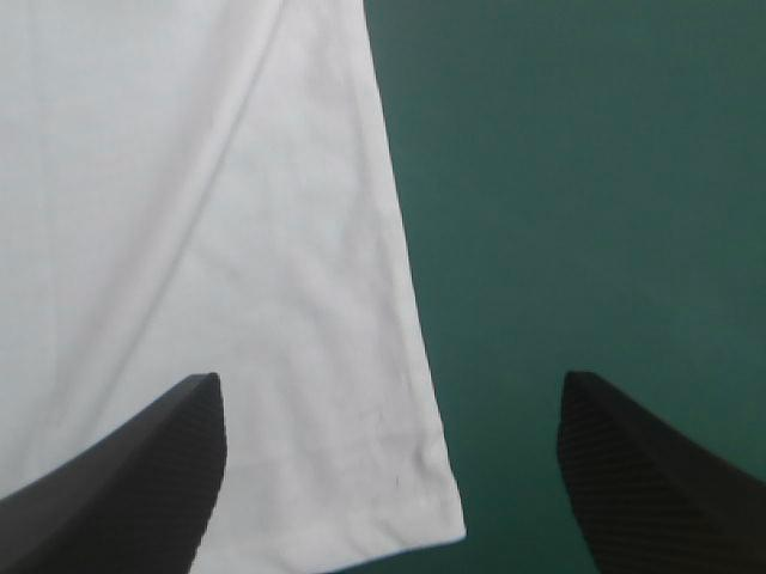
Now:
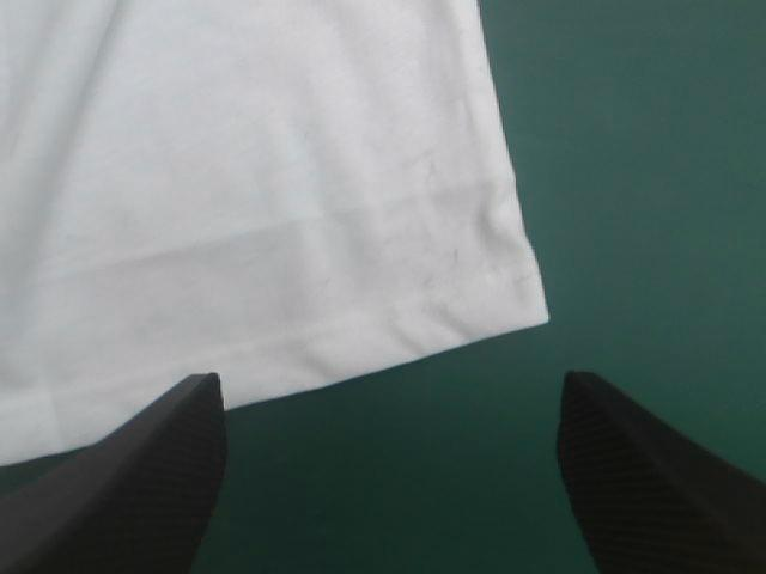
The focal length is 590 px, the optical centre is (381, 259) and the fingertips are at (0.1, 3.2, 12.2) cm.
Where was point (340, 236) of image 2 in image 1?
[308, 468]
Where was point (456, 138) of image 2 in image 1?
[399, 398]
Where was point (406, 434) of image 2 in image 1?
out of view
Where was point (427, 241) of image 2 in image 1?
[375, 472]
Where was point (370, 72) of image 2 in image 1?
[336, 352]
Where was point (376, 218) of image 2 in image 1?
[336, 455]
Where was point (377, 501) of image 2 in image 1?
out of view
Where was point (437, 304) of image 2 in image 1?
[382, 519]
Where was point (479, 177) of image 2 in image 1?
[416, 427]
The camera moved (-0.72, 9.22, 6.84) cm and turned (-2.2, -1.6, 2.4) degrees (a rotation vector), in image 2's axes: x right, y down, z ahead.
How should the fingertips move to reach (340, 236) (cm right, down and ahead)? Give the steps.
In image 1: (308, 468)
Lens distortion: small
Corrected for the turn = (308, 468) rotated by (2.2, 1.6, -2.4) degrees = (334, 445)
Parallax in y = 445 - 236 = 209 px
Pixels from centre = 445 - 259 = 186 px
Depth = (focal length * move down - pixels from centre * move ahead) / parallax = (590 * 9.22 - 186 * 6.84) / 209 = (5439.8 - 1272.24) / 209 = 4167.56 / 209 = 19.9 cm
Right of the camera = (x - centre x) * depth / focal length = (340 - 381) * 19.9 / 590 = -1.4 cm
Down from the camera = (y - centre y) * depth / focal length = (236 - 259) * 19.9 / 590 = -0.8 cm
From the fingertips = (right, down, depth) - fingertips = (-1.4, -0.8, 19.9) - (0.1, 3.2, 12.2) = (-1.5, -4.0, 7.7) cm
Between the fingers? no
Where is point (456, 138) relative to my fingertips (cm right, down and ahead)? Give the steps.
In image 1: (399, 398)
Lens distortion: small
Corrected for the turn = (399, 398) rotated by (2.2, 1.6, -2.4) degrees = (421, 373)
Parallax in y = 373 - 138 = 235 px
Pixels from centre = 373 - 259 = 114 px
Depth = (focal length * move down - pixels from centre * move ahead) / parallax = (590 * 9.22 - 114 * 6.84) / 235 = (5439.8 - 779.76) / 235 = 4660.04 / 235 = 19.8 cm
Right of the camera = (x - centre x) * depth / focal length = (456 - 381) * 19.8 / 590 = 2.5 cm
Down from the camera = (y - centre y) * depth / focal length = (138 - 259) * 19.8 / 590 = -4.1 cm
From the fingertips = (right, down, depth) - fingertips = (2.5, -4.1, 19.8) - (0.1, 3.2, 12.2) = (2.4, -7.3, 7.6) cm
Between the fingers? no
